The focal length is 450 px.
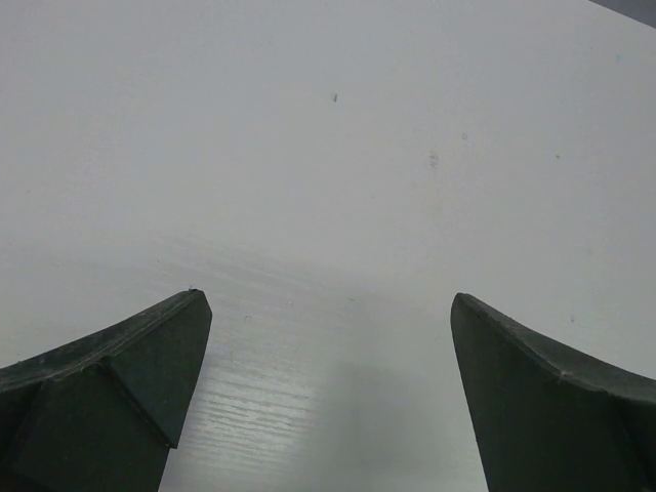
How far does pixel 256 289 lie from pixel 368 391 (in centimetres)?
7.1

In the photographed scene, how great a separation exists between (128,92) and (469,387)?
0.230 metres

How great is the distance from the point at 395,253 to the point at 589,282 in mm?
131

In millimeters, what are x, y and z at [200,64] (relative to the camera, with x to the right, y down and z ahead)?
(-76, -109, 269)

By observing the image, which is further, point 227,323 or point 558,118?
point 558,118

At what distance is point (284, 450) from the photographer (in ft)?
0.612

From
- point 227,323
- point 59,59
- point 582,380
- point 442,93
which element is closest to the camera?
point 582,380

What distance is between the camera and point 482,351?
112mm

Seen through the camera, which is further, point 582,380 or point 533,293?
point 533,293

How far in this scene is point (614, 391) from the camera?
0.067 metres

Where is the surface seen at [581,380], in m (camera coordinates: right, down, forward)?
(0.043, 0.023, 0.073)

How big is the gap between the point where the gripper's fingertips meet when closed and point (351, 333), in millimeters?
73

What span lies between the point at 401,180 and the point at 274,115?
0.280 feet

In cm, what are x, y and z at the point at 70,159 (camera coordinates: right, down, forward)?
(-12.6, -4.2, 22.1)

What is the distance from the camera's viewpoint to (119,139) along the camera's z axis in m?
0.232

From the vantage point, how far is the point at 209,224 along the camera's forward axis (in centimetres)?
22.4

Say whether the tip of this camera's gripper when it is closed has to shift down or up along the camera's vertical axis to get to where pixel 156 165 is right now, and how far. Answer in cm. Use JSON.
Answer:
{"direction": "up", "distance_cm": 6.0}

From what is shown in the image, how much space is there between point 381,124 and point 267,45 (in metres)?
0.091

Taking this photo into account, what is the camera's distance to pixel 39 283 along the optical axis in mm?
192

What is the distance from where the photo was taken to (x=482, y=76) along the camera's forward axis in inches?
13.17

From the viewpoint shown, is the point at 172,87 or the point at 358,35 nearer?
the point at 172,87

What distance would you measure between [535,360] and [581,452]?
0.022m

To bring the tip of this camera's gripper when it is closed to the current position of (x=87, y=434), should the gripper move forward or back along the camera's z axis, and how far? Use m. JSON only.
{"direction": "back", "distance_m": 0.068}

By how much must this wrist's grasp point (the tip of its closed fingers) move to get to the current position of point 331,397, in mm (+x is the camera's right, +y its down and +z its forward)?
(2, 51, 52)

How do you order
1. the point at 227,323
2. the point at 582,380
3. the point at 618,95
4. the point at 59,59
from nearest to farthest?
the point at 582,380, the point at 227,323, the point at 59,59, the point at 618,95

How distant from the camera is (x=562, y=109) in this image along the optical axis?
344 mm

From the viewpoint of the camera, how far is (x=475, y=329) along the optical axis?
0.119 meters
